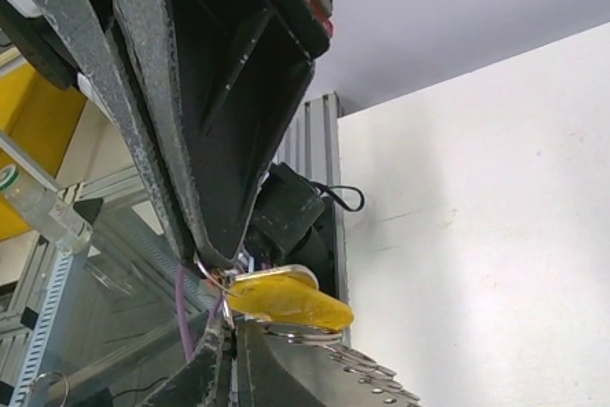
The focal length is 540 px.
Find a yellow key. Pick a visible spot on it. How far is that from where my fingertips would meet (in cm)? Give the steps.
Where the fingertips would meet: at (235, 328), depth ≈ 14.9 cm
Yellow key: at (280, 294), depth ≈ 15.3 cm
Ahead = object depth - fingertip depth = 15.3 - 14.9 = 0.4 cm
Right of the fingertips ≈ 1.3 cm
Down from the fingertips ≈ -0.9 cm
Straight-line distance = √(ahead² + right² + down²) = √(0.4² + 1.3² + (-0.9)²) = 1.6 cm
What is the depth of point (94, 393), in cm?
82.1
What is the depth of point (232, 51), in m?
0.160
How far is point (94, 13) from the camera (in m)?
0.142
